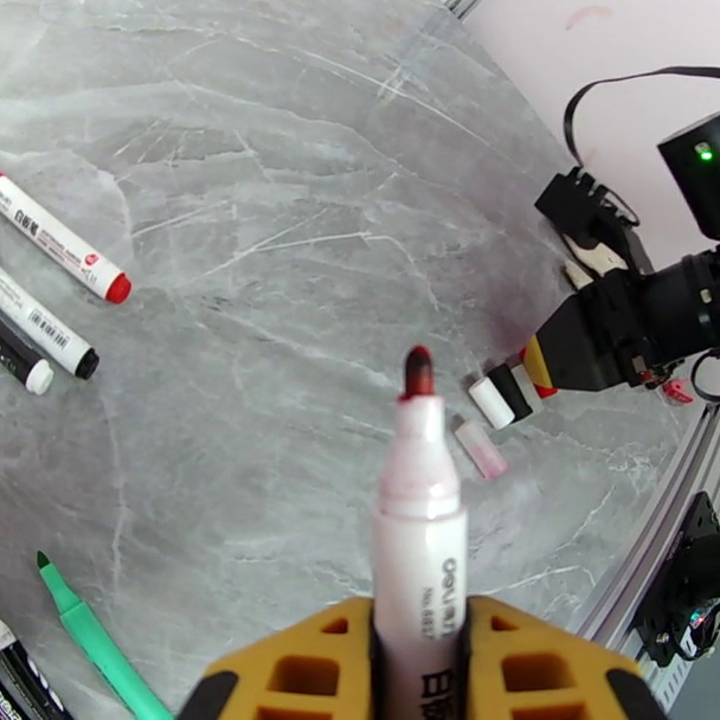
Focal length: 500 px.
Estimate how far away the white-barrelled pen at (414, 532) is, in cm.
8.0
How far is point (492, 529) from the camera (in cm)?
28.4
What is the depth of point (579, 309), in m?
0.29
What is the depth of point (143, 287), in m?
0.21
